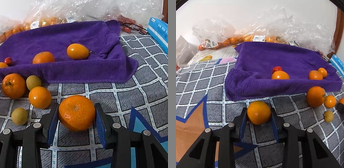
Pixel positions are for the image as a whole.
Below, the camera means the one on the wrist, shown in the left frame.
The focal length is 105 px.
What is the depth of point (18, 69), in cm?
15.6
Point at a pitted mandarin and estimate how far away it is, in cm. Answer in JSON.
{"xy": [76, 113], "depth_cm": 9.3}
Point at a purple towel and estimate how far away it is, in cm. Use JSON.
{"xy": [66, 38], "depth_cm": 27.5}
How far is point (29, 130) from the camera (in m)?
0.066
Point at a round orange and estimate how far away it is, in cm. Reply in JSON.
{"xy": [43, 57], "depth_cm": 17.2}
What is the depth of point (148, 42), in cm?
22.3
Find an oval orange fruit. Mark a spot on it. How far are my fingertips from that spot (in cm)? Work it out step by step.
Where the fingertips would meet: pixel (77, 108), depth ≈ 12.9 cm
Oval orange fruit: pixel (78, 51), depth ≈ 18.7 cm
Ahead = object depth - fingertip depth = 18.7 - 12.9 = 5.8 cm
Right of the fingertips ≈ 0.1 cm
Down from the fingertips ≈ -8.8 cm
Distance = √(ahead² + right² + down²) = √(5.8² + 0.1² + (-8.8)²) = 10.5 cm
